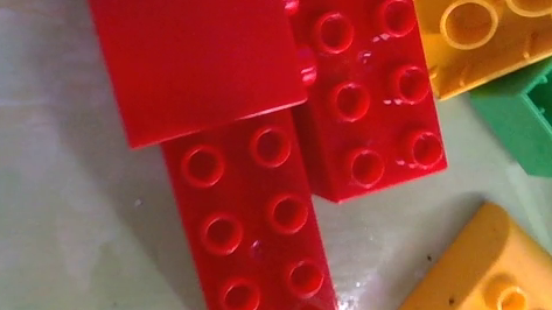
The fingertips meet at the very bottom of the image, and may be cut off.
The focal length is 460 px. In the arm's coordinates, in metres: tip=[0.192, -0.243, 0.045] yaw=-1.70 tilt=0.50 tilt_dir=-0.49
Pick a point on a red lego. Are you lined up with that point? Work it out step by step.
Red lego: at (198, 46)
Spot straight below the gripper: (213, 290)
Error right in the picture: about -0.006 m
Error up in the picture: about 0.053 m
Picture right, in the arm's axes = (cos(yaw), sin(yaw)) = (cos(-1.70), sin(-1.70)) = (-0.129, -0.992)
Picture up, in the arm's axes = (-sin(yaw), cos(yaw)) = (0.992, -0.129)
Move = error right * picture right + error up * picture up = -0.006 * (-0.129, -0.992) + 0.053 * (0.992, -0.129) = (0.053, -0.001) m
Goal = tip + move = (0.192, -0.243) + (0.053, -0.001) = (0.245, -0.244) m
Length of the move = sqrt(0.053^2 + (-0.001)^2) = 0.053 m
Lined up (within 0.02 m)? 0.053 >= 0.02, so no
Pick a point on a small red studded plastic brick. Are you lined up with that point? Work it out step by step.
Small red studded plastic brick: at (243, 195)
Spot straight below the gripper: (213, 290)
Error right in the picture: about 0.006 m
Error up in the picture: about 0.022 m
Picture right, in the arm's axes = (cos(yaw), sin(yaw)) = (cos(-1.70), sin(-1.70)) = (-0.129, -0.992)
Picture up, in the arm's axes = (-sin(yaw), cos(yaw)) = (0.992, -0.129)
Move = error right * picture right + error up * picture up = 0.006 * (-0.129, -0.992) + 0.022 * (0.992, -0.129) = (0.021, -0.009) m
Goal = tip + move = (0.192, -0.243) + (0.021, -0.009) = (0.213, -0.252) m
Length of the move = sqrt(0.021^2 + (-0.009)^2) = 0.023 m
Lined up (within 0.02 m)? 0.023 >= 0.02, so no
